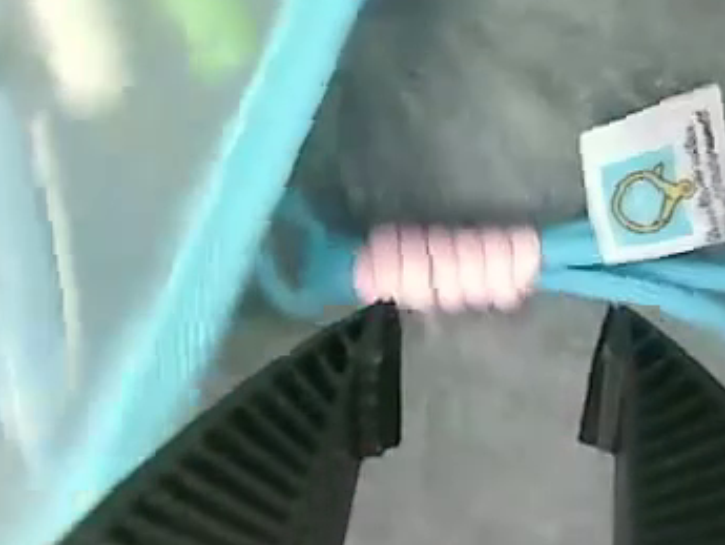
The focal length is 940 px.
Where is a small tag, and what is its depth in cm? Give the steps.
Location: (660, 171)
Endpoints: (644, 109), (678, 253)
Apparent size = sqrt((678 - 644)^2 + (253 - 109)^2) = 148 px
Real size: about 3.0 cm
Distance = focal length * real size / apparent size = 940 * 3.0 / 148 = 19.1 cm
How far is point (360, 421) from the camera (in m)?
0.115
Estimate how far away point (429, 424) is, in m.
0.204
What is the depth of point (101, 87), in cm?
18.9
